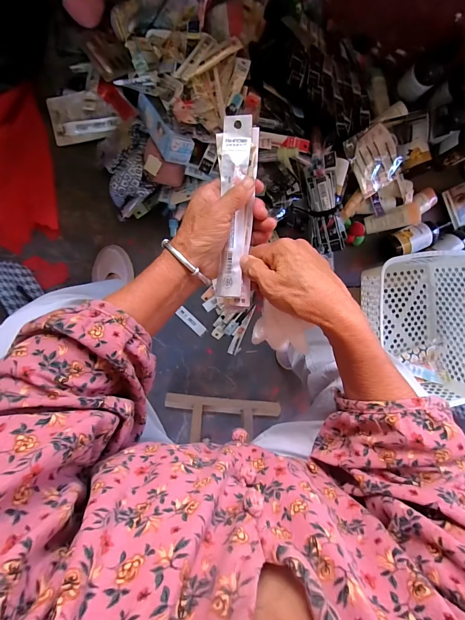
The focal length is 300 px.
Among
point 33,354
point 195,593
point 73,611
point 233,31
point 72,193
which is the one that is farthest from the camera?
point 72,193

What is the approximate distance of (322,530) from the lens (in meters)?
0.204

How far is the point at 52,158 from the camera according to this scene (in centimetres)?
71.5

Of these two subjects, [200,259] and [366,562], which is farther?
[200,259]

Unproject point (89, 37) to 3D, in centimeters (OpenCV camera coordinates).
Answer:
(-32.1, -61.4, 67.3)

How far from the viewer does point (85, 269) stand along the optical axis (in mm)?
738

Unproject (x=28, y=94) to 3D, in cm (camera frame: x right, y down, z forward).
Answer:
(-46.5, -49.1, 68.1)

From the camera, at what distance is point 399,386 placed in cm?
26.4

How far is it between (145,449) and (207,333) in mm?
487

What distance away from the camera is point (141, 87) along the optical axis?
60.2 centimetres

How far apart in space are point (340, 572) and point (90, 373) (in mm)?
224

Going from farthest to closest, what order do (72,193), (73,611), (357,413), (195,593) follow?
(72,193), (357,413), (195,593), (73,611)

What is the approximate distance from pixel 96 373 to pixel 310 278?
0.202 metres

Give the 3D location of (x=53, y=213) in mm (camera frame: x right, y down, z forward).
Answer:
(-445, -239, 742)

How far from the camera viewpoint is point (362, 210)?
0.733m

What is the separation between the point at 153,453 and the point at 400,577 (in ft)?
0.644

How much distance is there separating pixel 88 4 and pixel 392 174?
2.563 ft

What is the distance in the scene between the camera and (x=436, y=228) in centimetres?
73.4

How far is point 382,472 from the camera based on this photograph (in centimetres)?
27.1

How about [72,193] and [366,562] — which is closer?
[366,562]

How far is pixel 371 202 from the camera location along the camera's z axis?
0.727m

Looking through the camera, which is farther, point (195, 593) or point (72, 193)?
point (72, 193)

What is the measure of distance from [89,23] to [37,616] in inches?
38.52
